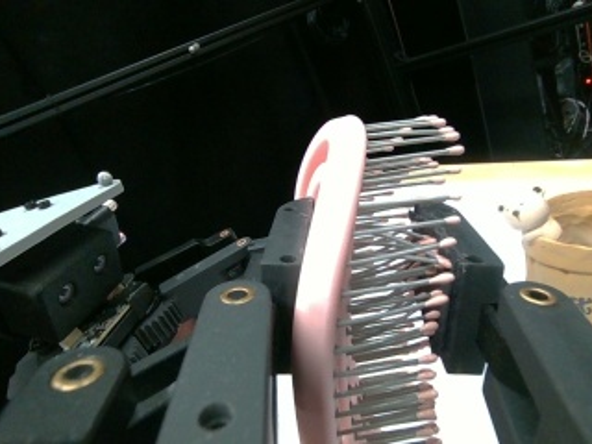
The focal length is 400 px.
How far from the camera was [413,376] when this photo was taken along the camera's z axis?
0.284 feet

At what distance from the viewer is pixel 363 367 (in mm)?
86

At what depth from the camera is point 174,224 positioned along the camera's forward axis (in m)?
1.190

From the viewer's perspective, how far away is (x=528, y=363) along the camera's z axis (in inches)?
2.31

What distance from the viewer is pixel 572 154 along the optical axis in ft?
5.450

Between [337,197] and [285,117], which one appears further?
[285,117]

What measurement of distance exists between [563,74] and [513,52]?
1.492 ft

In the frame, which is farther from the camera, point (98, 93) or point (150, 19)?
point (150, 19)

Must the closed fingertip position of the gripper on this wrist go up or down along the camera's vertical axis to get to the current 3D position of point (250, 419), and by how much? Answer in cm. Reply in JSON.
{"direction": "down", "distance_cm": 1.6}

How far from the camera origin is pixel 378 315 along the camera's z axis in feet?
0.279

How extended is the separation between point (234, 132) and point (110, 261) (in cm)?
111.6

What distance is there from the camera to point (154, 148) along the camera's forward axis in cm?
111.9

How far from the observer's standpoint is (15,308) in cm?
15.7

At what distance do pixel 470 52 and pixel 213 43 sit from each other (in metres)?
0.770

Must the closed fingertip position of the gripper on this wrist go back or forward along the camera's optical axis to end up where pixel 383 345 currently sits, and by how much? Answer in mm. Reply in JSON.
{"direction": "back", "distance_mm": 26}

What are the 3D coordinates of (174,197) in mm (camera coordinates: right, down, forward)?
(-340, -71, 1177)

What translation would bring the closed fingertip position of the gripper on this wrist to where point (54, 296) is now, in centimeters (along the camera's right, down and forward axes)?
(-11.1, 2.2, 5.1)

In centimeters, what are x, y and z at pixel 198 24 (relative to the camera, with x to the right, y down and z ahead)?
(-28.1, -57.8, 120.4)

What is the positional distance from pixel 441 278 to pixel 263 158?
1277 mm

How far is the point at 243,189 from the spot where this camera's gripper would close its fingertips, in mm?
1215

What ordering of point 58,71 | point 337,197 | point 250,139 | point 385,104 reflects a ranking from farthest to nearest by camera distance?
point 385,104 → point 250,139 → point 58,71 → point 337,197

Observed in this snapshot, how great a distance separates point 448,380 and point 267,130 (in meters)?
1.150

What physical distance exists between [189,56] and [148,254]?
54.7 centimetres

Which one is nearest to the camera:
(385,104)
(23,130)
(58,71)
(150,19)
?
(23,130)

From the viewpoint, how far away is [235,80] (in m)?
1.242

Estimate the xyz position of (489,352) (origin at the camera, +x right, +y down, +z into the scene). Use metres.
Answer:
(0.038, 0.025, 0.075)
